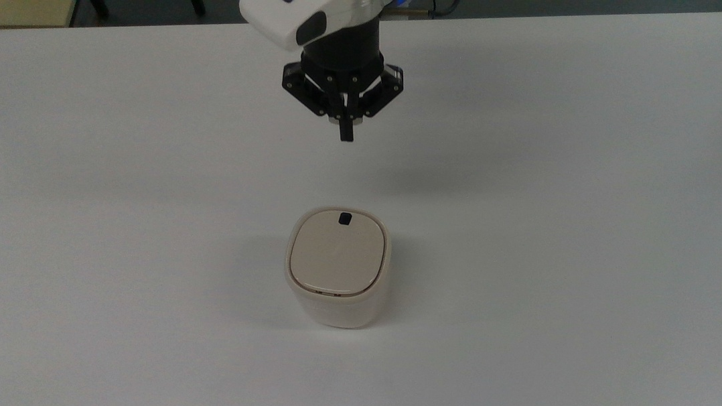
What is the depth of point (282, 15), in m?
0.479
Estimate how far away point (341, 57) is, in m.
0.551
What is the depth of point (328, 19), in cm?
49.6
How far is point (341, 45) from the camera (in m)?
0.541
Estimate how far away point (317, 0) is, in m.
0.480
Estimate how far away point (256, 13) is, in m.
0.485
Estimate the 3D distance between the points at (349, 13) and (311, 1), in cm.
3.6
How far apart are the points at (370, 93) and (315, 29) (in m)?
0.159
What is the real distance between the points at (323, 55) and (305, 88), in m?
0.079
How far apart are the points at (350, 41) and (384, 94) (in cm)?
9.5
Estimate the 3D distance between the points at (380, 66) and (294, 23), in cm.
13.6
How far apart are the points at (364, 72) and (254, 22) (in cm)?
13.7
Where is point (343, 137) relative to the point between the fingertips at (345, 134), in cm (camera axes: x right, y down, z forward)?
-0.1, 0.4, -1.1
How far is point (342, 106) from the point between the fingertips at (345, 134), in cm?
4.6
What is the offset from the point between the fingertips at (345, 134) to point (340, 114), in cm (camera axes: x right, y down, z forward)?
0.0, -1.4, -4.6
